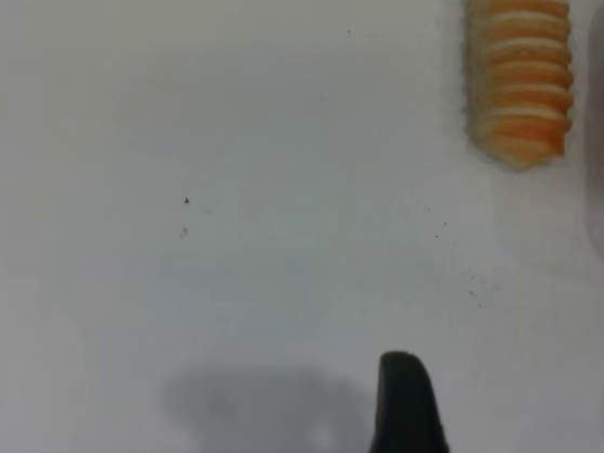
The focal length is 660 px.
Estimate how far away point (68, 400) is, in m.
0.413
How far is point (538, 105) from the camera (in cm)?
41.2
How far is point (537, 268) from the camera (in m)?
0.431
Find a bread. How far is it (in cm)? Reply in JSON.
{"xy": [518, 72], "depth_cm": 41.7}
